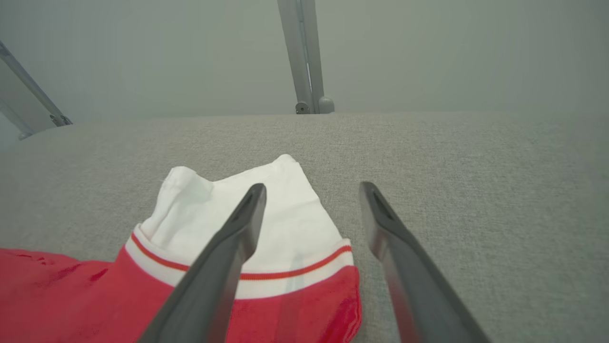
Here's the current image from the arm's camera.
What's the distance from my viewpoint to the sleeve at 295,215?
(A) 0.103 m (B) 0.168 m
(B) 0.168 m
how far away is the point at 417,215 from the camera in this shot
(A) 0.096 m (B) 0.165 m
(B) 0.165 m
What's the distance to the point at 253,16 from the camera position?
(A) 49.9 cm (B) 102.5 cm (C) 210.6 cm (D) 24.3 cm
(A) 49.9 cm
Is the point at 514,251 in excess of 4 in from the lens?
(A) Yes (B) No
(A) Yes
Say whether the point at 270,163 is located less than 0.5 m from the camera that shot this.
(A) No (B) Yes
(B) Yes
